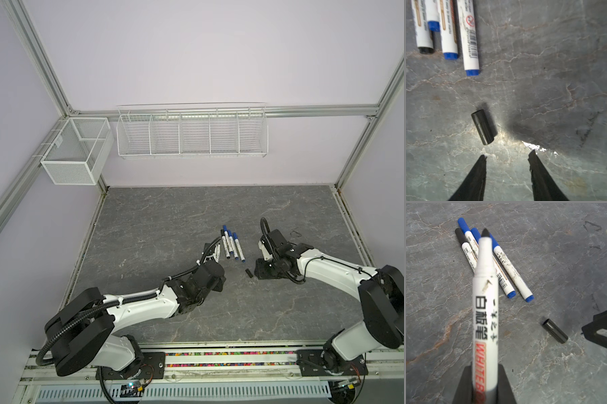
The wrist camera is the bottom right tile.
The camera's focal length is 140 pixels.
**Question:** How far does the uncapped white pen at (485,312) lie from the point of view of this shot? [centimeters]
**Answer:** ~6 cm.

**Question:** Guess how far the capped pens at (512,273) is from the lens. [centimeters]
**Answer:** ~23 cm.

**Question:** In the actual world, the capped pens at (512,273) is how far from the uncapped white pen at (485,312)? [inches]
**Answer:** ~7 in.

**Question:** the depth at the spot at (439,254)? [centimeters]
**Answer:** ~21 cm.

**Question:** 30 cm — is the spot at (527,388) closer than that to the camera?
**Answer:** Yes.

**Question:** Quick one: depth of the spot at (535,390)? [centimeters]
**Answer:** ~19 cm.

